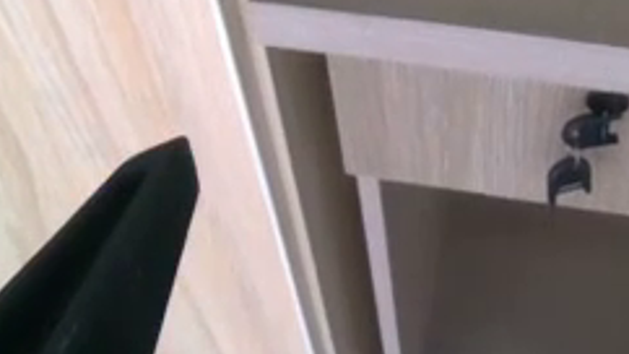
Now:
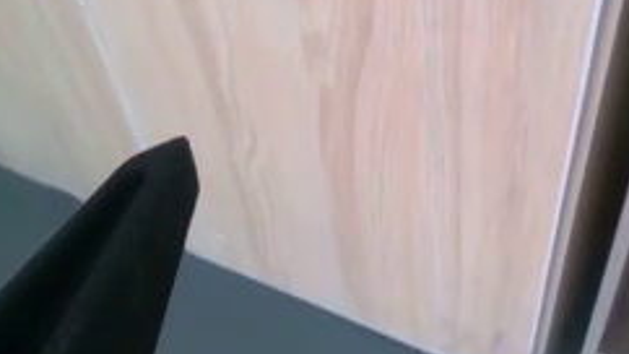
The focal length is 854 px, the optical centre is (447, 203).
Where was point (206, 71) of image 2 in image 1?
out of view
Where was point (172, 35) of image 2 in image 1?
out of view
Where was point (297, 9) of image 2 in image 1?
out of view
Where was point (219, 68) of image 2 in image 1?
out of view
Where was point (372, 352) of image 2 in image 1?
out of view
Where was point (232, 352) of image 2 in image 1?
out of view
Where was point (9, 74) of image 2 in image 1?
out of view
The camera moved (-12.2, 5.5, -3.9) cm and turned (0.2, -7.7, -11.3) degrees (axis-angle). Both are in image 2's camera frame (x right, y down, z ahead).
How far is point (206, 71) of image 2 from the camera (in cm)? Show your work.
In image 1: out of view, so can't triangulate
Estimated depth ≈ 69.0 cm
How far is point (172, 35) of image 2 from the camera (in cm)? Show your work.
In image 1: out of view, so can't triangulate
Estimated depth ≈ 66.7 cm
